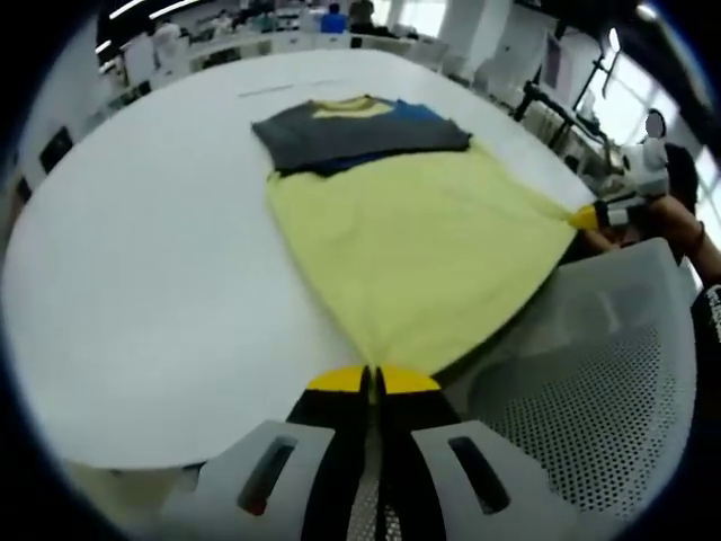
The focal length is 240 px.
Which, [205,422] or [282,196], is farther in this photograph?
[282,196]

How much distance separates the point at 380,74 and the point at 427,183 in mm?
555

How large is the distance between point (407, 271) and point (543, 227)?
0.191 metres

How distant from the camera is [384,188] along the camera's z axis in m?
0.217

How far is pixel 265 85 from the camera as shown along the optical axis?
40.4cm

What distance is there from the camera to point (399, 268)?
16.7 centimetres

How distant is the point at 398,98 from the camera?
0.420m

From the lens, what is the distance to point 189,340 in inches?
5.31

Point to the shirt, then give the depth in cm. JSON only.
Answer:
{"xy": [417, 254], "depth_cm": 17.6}

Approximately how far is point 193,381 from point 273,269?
0.109m

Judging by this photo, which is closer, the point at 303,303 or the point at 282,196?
the point at 303,303

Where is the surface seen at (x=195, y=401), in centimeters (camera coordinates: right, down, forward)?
(-12.1, 9.5, 11.3)

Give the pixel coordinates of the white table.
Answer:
(147, 293)

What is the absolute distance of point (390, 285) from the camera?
158mm

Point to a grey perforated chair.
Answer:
(608, 372)

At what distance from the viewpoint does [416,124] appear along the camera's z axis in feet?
1.105

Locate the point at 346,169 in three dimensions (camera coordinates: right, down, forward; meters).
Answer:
(-0.026, -0.107, 0.253)

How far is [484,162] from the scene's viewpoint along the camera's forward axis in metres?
0.316

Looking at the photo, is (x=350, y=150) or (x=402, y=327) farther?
(x=350, y=150)

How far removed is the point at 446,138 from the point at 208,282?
0.367 metres
